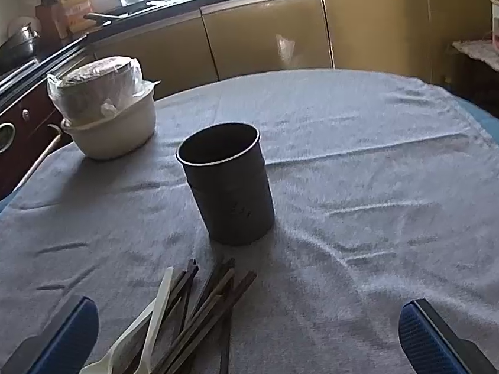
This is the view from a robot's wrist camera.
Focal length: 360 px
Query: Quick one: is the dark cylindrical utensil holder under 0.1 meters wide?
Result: Yes
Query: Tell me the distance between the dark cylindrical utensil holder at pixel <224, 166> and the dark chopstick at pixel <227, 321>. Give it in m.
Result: ~0.134 meters
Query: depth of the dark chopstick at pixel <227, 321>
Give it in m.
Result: ~0.297 meters
